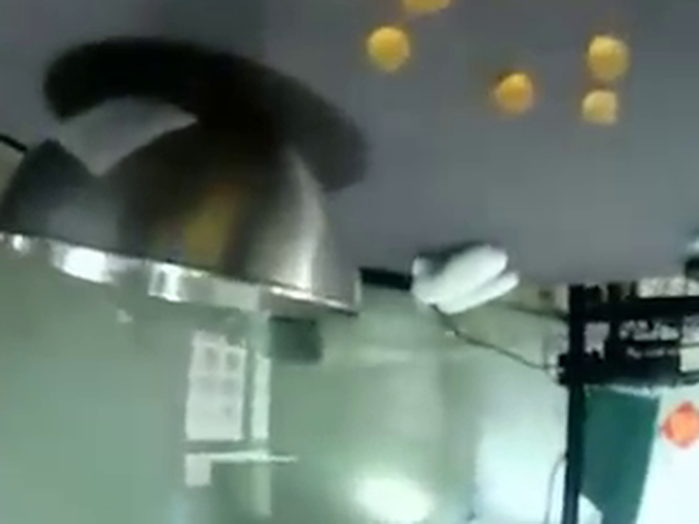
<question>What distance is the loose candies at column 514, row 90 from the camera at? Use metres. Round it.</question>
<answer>0.17 metres</answer>
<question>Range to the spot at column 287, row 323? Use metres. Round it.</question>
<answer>0.70 metres</answer>
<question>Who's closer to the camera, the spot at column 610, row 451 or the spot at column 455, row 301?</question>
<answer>The spot at column 455, row 301</answer>
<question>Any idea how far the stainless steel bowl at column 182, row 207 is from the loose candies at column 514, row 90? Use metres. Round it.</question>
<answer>0.13 metres</answer>
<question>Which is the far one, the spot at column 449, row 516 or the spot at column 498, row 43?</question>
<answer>The spot at column 449, row 516</answer>
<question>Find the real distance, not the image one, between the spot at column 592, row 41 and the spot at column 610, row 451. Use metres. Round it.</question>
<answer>0.80 metres</answer>
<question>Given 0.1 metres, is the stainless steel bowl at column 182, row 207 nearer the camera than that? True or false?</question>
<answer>False</answer>
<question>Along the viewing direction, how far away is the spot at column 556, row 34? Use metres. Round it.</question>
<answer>0.14 metres</answer>
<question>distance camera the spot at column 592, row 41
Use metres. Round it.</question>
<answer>0.13 metres</answer>
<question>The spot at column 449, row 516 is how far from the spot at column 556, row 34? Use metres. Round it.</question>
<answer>1.06 metres</answer>
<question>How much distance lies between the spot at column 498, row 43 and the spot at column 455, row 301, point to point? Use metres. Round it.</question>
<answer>0.47 metres</answer>
